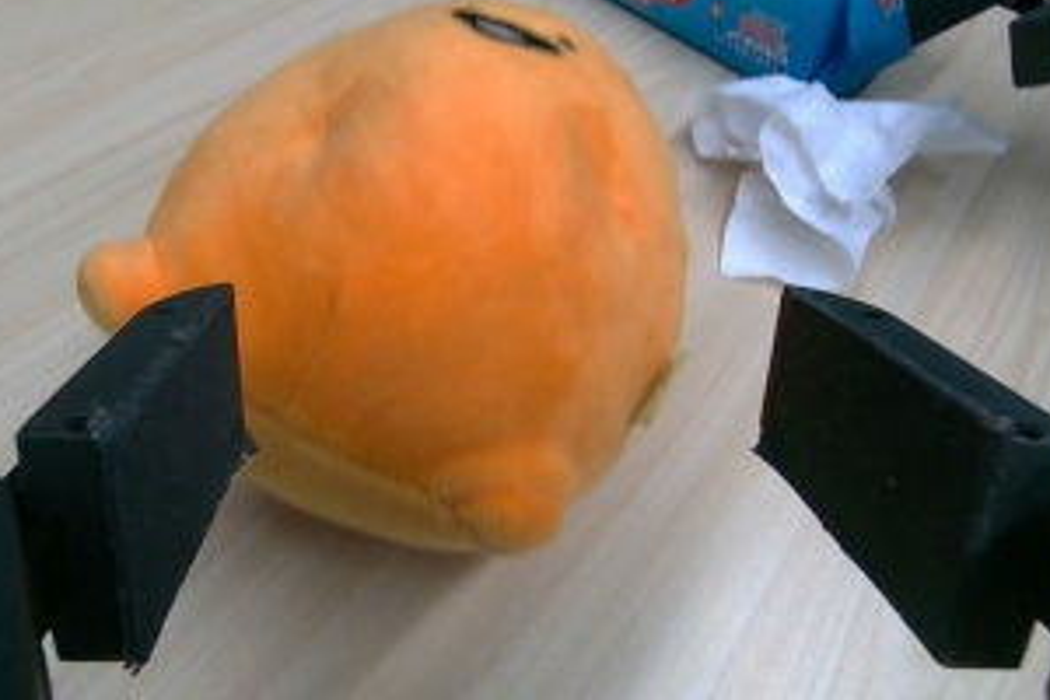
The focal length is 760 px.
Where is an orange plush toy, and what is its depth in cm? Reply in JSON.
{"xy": [414, 264], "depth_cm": 13.5}
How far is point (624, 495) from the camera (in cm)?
21.5
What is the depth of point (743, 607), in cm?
19.7
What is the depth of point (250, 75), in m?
0.328
